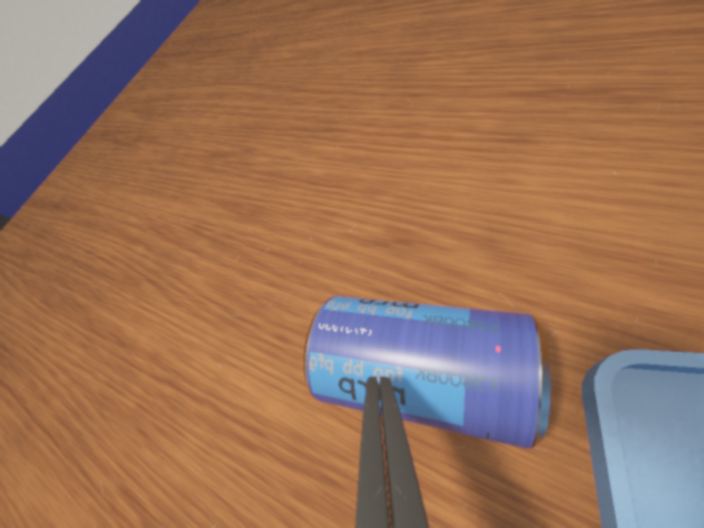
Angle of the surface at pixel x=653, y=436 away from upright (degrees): 90
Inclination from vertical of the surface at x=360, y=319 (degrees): 67
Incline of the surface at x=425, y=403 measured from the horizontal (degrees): 45
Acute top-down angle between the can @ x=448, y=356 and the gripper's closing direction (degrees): 11
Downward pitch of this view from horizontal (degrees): 58
